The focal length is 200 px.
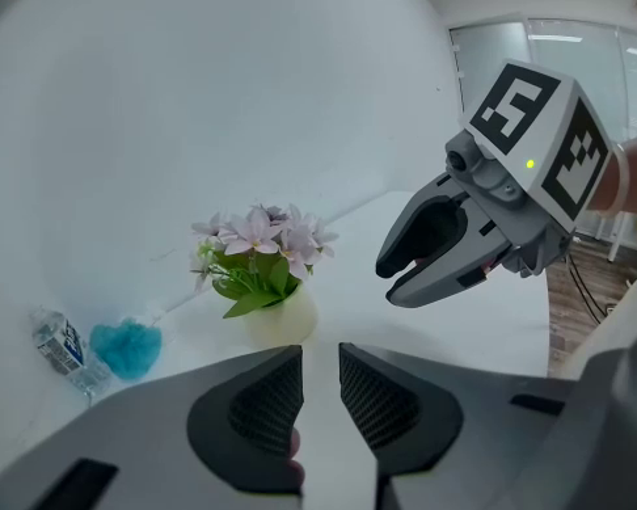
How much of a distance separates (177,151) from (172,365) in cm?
39.9

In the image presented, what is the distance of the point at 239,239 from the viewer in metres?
0.202

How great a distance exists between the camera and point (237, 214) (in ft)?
1.497

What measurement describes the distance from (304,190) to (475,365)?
54.2 centimetres

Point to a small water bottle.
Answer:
[62, 349]

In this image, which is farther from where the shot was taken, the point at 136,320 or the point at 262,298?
the point at 136,320

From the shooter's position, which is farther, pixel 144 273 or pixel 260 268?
pixel 144 273

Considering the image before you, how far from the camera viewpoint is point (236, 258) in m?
0.236

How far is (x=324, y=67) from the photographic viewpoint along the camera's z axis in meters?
0.464

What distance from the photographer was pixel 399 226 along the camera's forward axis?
189mm

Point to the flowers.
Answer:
(261, 249)

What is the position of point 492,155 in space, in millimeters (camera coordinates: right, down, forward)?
(106, -59, 89)

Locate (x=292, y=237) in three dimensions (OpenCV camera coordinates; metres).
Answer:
(-0.029, -0.019, 0.218)

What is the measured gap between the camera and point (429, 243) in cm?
18.7

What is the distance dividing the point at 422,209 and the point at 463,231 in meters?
0.059

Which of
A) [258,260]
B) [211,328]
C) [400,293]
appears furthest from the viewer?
[211,328]

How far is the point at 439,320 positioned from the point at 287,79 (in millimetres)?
640

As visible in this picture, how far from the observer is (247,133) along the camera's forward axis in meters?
0.402

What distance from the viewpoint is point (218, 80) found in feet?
1.030
